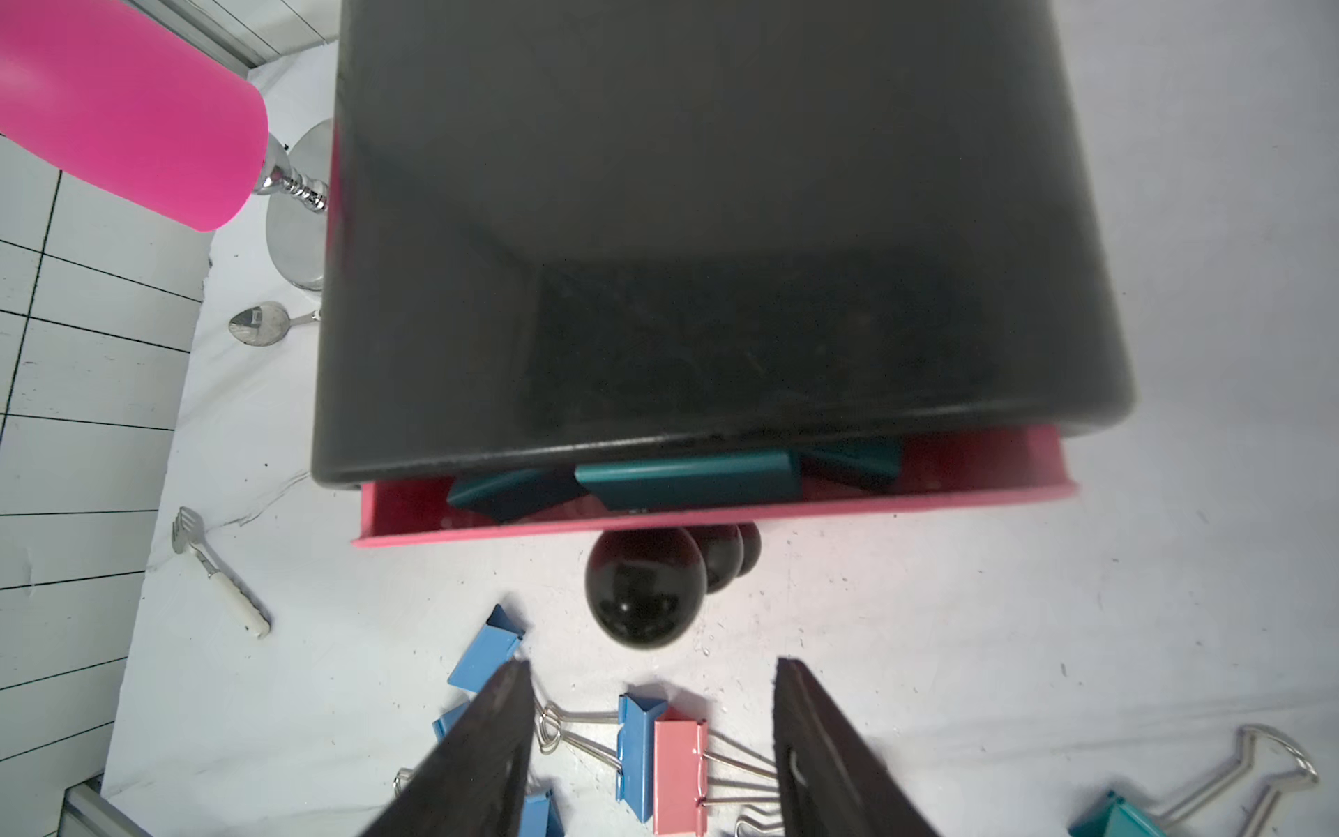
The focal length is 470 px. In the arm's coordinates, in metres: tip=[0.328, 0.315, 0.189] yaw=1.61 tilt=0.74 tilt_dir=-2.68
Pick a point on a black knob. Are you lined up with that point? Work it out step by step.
Black knob: at (644, 584)
Going straight down, the gripper lands at: (764, 586)
Gap right in the picture ≈ -0.007 m
Gap up in the picture ≈ 0.017 m
Picture right, in the arm's axes = (cos(yaw), sin(yaw)) = (cos(1.61), sin(1.61)) = (-0.039, 0.999)
Picture up, in the arm's axes = (-sin(yaw), cos(yaw)) = (-0.999, -0.039)
Move = gap right * picture right + gap up * picture up = -0.007 * (-0.039, 0.999) + 0.017 * (-0.999, -0.039) = (-0.017, -0.008) m
Target = tip + move = (0.328, 0.315) + (-0.017, -0.008) = (0.311, 0.307) m
Length of the move = sqrt((-0.017)^2 + (-0.008)^2) = 0.019 m
Lined up (within 0.02 m)? 0.019 < 0.02, so yes
